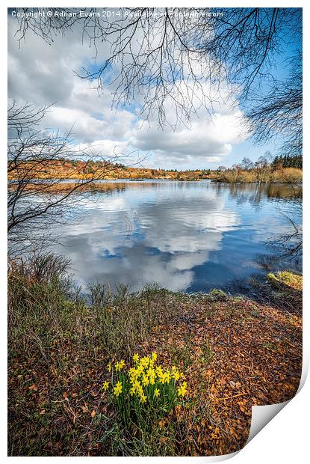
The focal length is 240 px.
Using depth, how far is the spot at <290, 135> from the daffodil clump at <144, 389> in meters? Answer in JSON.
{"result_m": 1.57}
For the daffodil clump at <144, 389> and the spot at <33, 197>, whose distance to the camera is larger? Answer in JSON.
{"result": "spot at <33, 197>"}
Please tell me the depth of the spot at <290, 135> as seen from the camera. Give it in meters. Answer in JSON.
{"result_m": 1.43}
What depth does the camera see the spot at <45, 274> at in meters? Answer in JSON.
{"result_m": 1.62}
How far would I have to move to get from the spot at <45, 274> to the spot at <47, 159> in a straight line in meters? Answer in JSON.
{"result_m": 0.74}
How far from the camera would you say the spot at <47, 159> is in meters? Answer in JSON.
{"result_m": 1.45}
